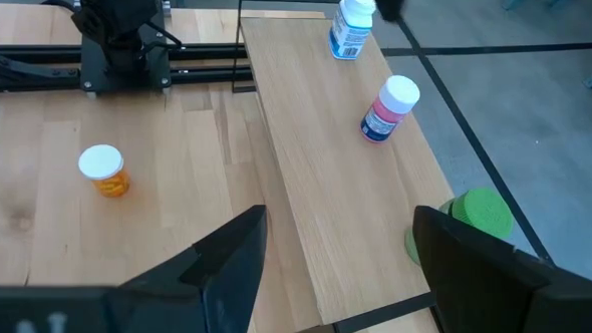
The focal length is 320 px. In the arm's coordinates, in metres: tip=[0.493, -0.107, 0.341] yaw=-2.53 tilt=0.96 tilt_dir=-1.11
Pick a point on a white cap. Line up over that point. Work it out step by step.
White cap: at (101, 158)
Going straight down, the gripper lands at: (254, 332)
Error right in the picture: about -0.204 m
Error up in the picture: about 0.171 m
Picture right, in the arm's axes = (cos(yaw), sin(yaw)) = (cos(-2.53), sin(-2.53)) = (-0.819, -0.574)
Picture up, in the arm's axes = (-sin(yaw), cos(yaw)) = (0.574, -0.819)
Move = error right * picture right + error up * picture up = -0.204 * (-0.819, -0.574) + 0.171 * (0.574, -0.819) = (0.265, -0.023) m
Target = tip + move = (0.493, -0.107) + (0.265, -0.023) = (0.758, -0.130) m
Distance to move = sqrt(0.265^2 + (-0.023)^2) = 0.266 m
Lined up to begin with (within 0.02 m)? 0.266 >= 0.02, so no
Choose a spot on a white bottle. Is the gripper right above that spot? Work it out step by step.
White bottle: at (349, 33)
Going straight down, the gripper lands at: (254, 332)
Error right in the picture: about 0.073 m
Error up in the picture: about 0.322 m
Picture right, in the arm's axes = (cos(yaw), sin(yaw)) = (cos(-2.53), sin(-2.53)) = (-0.819, -0.574)
Picture up, in the arm's axes = (-sin(yaw), cos(yaw)) = (0.574, -0.819)
Move = error right * picture right + error up * picture up = 0.073 * (-0.819, -0.574) + 0.322 * (0.574, -0.819) = (0.125, -0.306) m
Target = tip + move = (0.493, -0.107) + (0.125, -0.306) = (0.618, -0.413) m
Distance to move = sqrt(0.125^2 + (-0.306)^2) = 0.331 m
Lined up (within 0.02 m)? 0.331 >= 0.02, so no
